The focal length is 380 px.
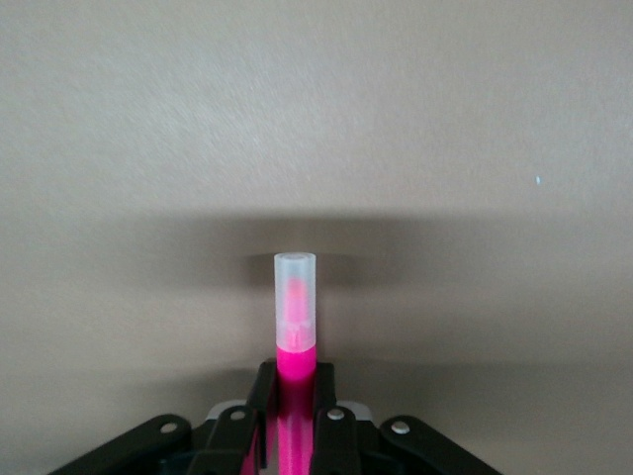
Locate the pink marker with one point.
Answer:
(295, 341)

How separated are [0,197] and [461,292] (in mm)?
186

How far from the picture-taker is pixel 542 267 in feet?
0.53

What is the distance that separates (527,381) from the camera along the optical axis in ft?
0.55

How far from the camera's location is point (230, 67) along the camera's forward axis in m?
0.14

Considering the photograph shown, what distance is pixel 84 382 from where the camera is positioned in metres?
0.16

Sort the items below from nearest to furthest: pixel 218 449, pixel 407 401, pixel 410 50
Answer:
pixel 218 449, pixel 410 50, pixel 407 401

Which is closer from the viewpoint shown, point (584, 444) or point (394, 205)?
point (394, 205)

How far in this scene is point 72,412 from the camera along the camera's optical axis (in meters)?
0.16

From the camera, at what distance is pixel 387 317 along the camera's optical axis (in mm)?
161

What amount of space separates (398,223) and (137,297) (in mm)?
109

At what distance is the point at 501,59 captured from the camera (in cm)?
14.6

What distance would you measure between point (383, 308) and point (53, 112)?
0.485 ft

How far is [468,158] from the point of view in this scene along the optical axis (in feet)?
0.50

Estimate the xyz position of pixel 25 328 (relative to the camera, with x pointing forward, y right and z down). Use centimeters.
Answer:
(15.4, -12.0, 3.5)

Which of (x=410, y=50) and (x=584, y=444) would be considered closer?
(x=410, y=50)

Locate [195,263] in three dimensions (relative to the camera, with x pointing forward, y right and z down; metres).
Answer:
(0.153, -0.050, 0.009)

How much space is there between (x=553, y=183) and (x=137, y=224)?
0.549 feet
